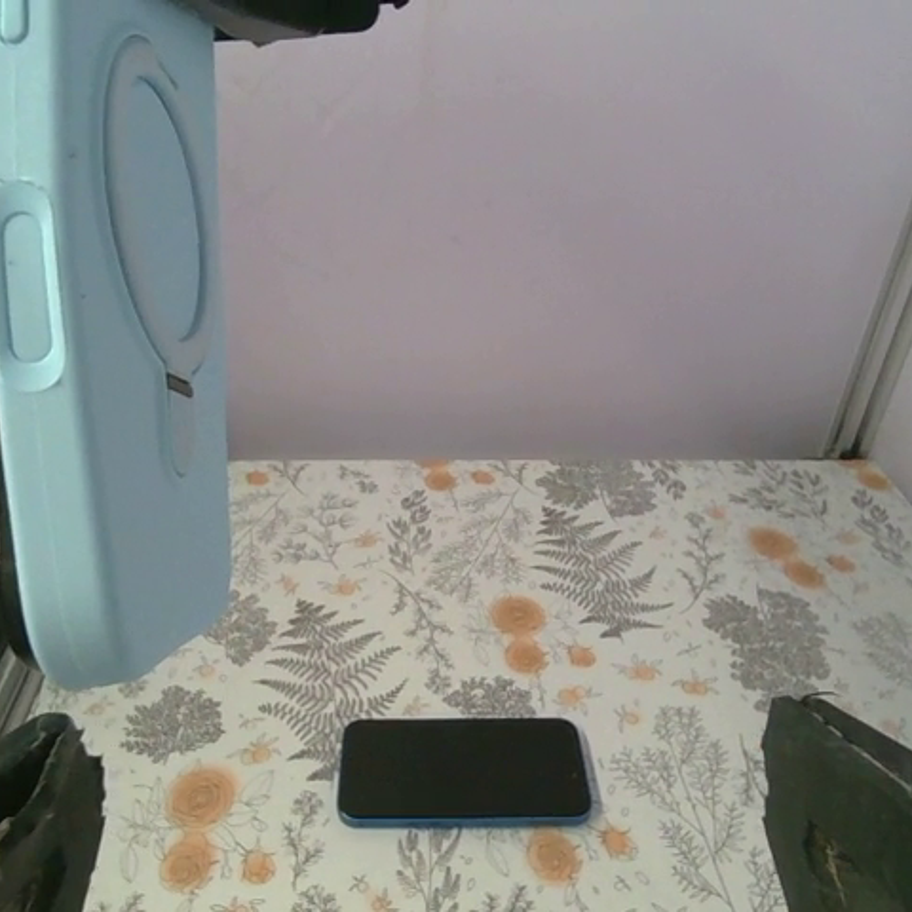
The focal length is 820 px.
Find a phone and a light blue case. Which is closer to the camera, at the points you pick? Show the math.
Phone: at (430, 770), depth ~ 48.6 cm
Light blue case: at (99, 227), depth ~ 11.0 cm
Comparison: 11.0 < 48.6
Closer: light blue case
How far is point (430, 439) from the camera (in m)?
0.823
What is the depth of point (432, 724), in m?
0.514
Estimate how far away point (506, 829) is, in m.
0.465
